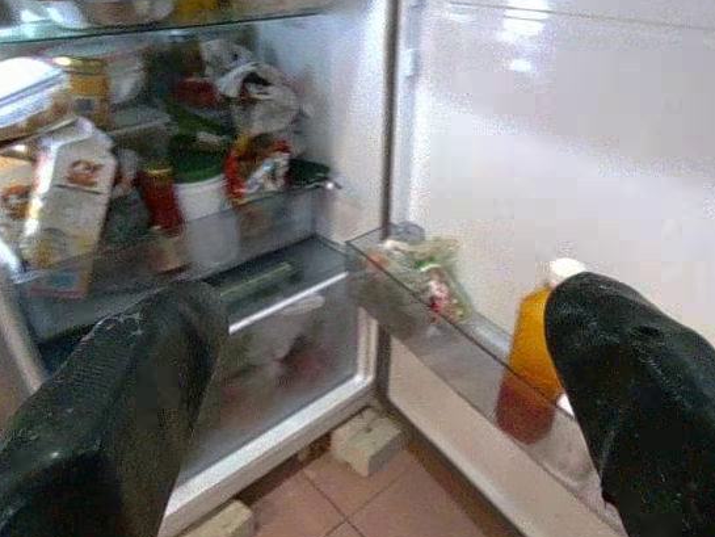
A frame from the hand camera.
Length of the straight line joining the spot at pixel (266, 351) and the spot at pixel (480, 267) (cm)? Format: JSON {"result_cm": 33.5}
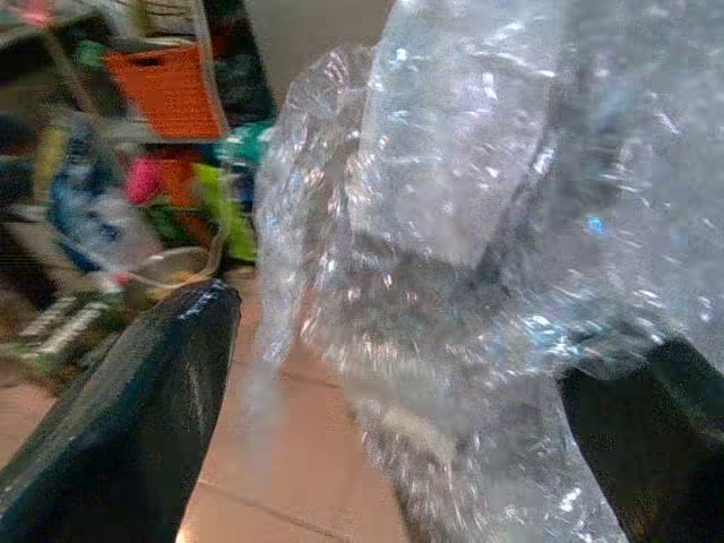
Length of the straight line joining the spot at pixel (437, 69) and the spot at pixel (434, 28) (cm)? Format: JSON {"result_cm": 0.9}
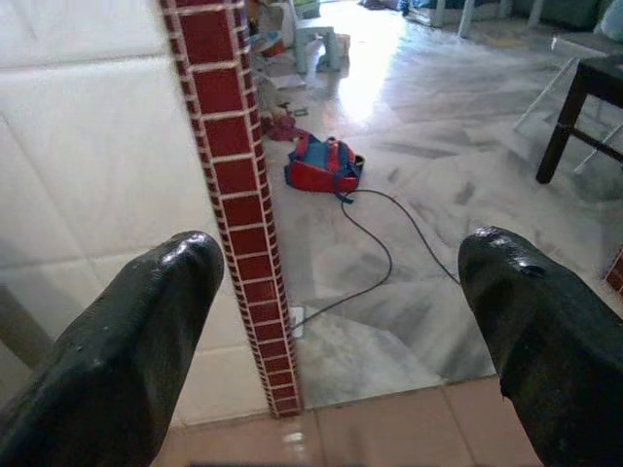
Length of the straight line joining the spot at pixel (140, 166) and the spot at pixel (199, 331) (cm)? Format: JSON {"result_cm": 38.2}
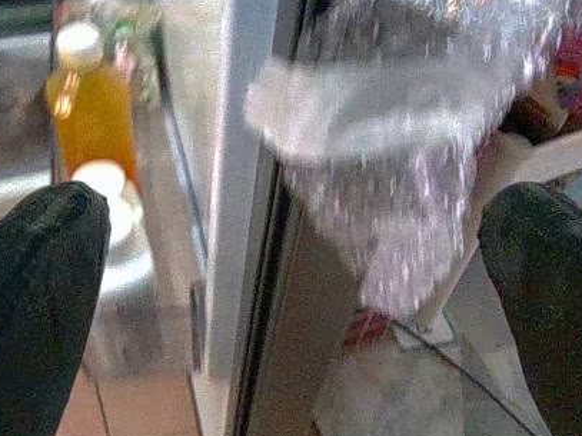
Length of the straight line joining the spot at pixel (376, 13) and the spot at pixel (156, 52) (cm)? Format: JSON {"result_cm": 45.6}
